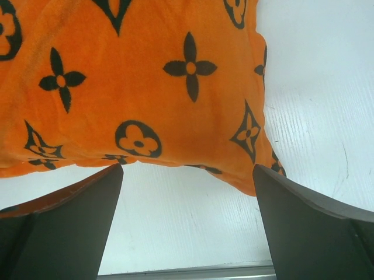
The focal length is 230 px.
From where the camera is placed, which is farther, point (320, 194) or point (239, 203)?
point (239, 203)

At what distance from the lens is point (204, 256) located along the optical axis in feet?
1.26

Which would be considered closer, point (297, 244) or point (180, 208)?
point (297, 244)

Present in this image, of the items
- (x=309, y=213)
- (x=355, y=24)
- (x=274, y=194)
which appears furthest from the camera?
(x=355, y=24)

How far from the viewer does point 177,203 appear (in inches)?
15.35

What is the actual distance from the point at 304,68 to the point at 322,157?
0.423ft

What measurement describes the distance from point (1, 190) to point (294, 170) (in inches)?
23.43

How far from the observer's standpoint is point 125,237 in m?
0.42

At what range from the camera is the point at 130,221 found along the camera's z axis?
16.43 inches

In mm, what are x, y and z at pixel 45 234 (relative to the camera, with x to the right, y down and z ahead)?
(-45, 29, 72)

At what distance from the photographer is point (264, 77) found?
330mm

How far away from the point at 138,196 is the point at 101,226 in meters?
0.30

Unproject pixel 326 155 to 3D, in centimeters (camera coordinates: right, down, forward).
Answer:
(19.9, 1.9, 32.4)

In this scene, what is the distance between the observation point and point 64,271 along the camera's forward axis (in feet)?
0.28

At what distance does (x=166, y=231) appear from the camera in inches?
15.76

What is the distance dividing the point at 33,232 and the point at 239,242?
1.162ft

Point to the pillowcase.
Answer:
[146, 87]

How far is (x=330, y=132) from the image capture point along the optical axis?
12.59 inches
